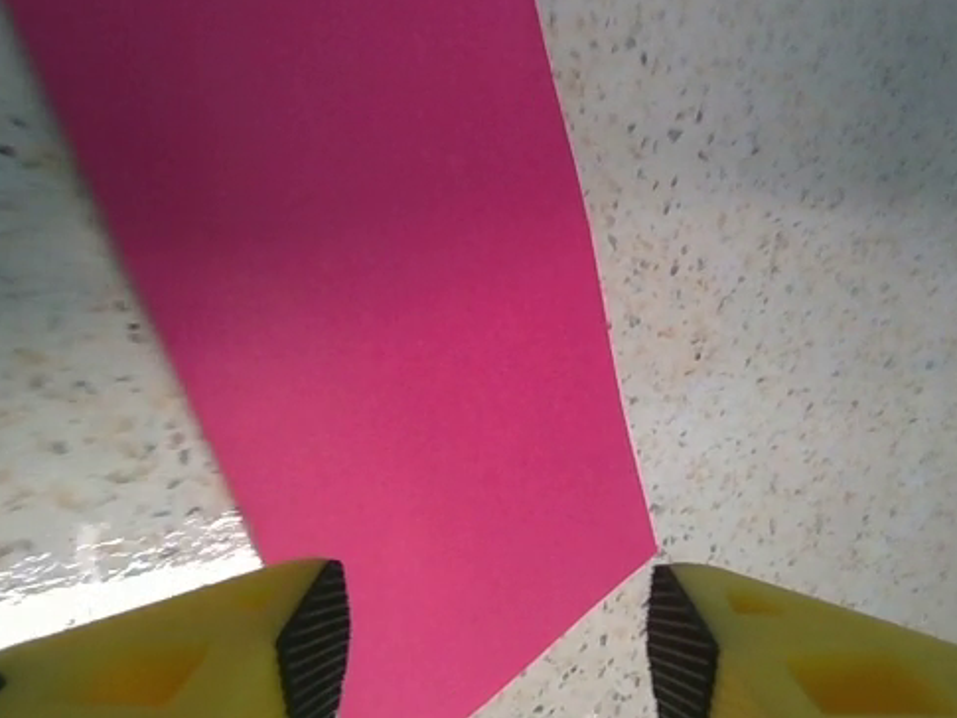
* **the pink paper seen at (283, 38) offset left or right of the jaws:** 4.0cm to the left
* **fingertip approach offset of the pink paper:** 7.9cm
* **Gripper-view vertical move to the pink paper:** up
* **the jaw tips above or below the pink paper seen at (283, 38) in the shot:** below
